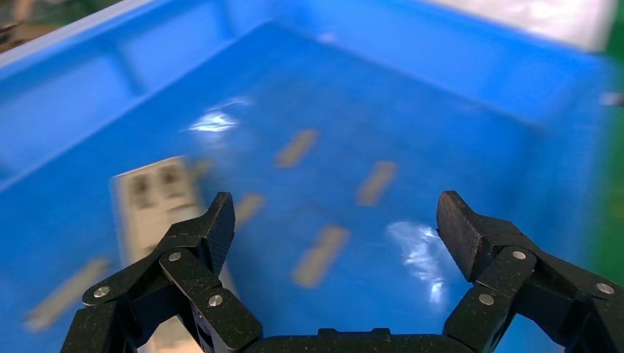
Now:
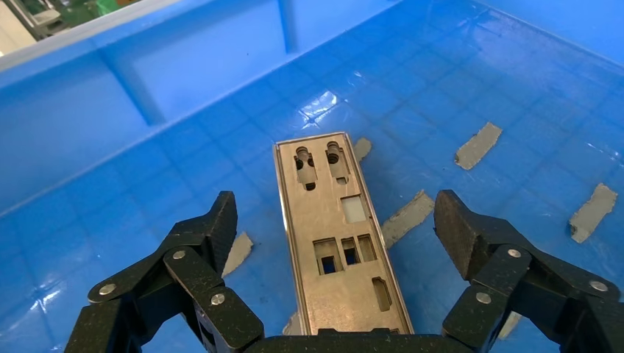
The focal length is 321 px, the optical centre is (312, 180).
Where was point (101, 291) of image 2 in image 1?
on the gripper
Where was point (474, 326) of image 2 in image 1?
on the gripper
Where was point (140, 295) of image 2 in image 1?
on the gripper
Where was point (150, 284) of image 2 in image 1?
on the gripper
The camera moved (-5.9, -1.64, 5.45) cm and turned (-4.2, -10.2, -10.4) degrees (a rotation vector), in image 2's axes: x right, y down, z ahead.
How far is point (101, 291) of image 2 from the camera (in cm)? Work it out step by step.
Same point in image 1: it moves with the camera, so can't triangulate
Depth by eye ≈ 9.4 cm
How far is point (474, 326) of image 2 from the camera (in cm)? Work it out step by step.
Same point in image 1: it moves with the camera, so can't triangulate
Depth by eye ≈ 7.7 cm
